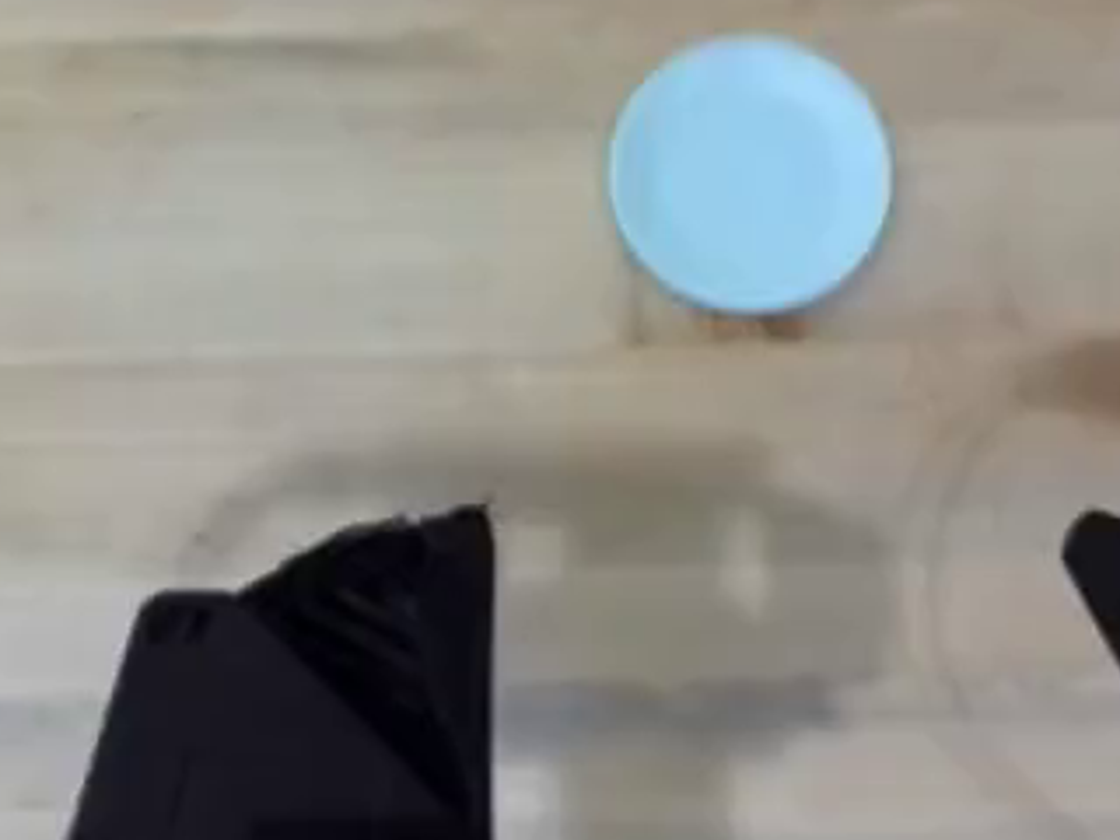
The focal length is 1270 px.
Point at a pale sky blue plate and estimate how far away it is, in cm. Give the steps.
Pixel: (750, 176)
Edges: (610, 175), (890, 175)
Apparent span = 890 - 610 = 280 px
Actual span ≈ 11.4 cm
Depth = focal length · actual span / apparent span = 1270 · 11.4 / 280 = 51.7 cm
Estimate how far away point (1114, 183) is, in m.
0.526
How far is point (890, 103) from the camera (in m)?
0.530
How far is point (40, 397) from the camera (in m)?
0.525
